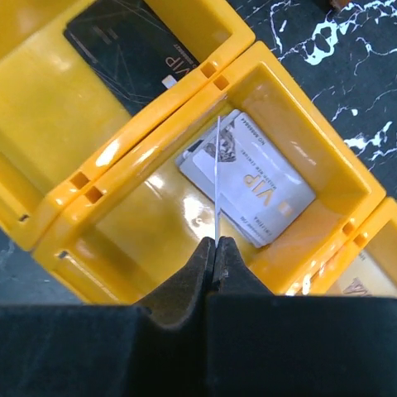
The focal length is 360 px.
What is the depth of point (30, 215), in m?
0.200
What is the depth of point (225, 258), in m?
0.114
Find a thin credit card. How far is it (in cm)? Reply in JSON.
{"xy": [217, 178], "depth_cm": 25.5}
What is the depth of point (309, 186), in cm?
27.3
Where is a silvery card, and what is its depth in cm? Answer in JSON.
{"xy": [256, 186], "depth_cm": 26.3}
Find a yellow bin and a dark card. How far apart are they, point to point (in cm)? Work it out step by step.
Yellow bin: pixel (157, 157), depth ≈ 19.4 cm
Dark card: pixel (128, 54), depth ≈ 25.0 cm
Gap across the image ≈ 8.6 cm
Depth gap = 25.0 - 19.4 = 5.6 cm
Total distance = sqrt(gap across the image^2 + depth gap^2) = sqrt(8.6^2 + 5.6^2) = 10.3 cm
